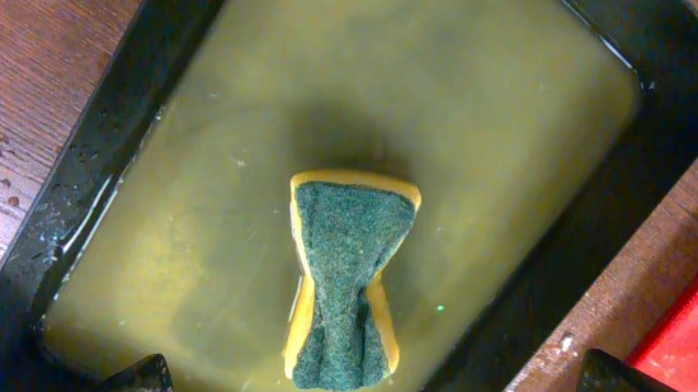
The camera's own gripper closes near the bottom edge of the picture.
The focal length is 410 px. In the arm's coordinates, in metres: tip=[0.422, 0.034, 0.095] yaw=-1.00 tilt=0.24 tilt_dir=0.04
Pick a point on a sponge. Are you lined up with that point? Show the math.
Sponge: at (353, 207)
Going straight down, the gripper lands at: (352, 267)
Error right in the image ≈ 0.001 m
Error up in the image ≈ 0.026 m
Image right, in the arm's axes = (cos(yaw), sin(yaw)) = (cos(-1.00), sin(-1.00)) = (0.540, -0.841)
Image up, in the arm's axes = (-sin(yaw), cos(yaw)) = (0.841, 0.540)
Move = error right × image right + error up × image up = 0.001 × (0.540, -0.841) + 0.026 × (0.841, 0.540) = (0.022, 0.013) m
Target = tip + move = (0.422, 0.034) + (0.022, 0.013) = (0.444, 0.047) m
Length of the move = √(0.022² + 0.013²) = 0.026 m
Lined up (within 0.02 m)? 0.026 ≥ 0.02, so no
